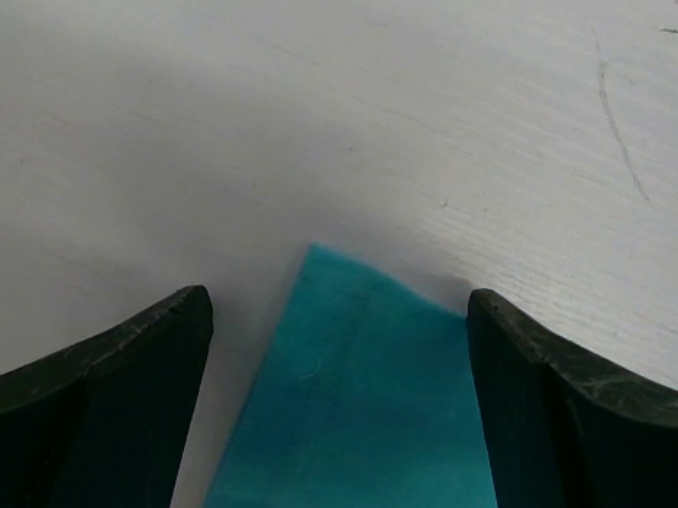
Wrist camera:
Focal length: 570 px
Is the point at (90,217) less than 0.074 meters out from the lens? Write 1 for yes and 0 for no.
0
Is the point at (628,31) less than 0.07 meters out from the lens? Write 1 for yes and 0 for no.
0
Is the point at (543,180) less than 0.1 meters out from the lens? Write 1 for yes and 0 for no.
0
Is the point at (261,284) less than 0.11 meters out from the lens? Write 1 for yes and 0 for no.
0
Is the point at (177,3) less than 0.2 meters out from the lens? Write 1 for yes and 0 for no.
1
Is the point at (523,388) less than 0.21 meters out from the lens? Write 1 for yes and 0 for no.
1
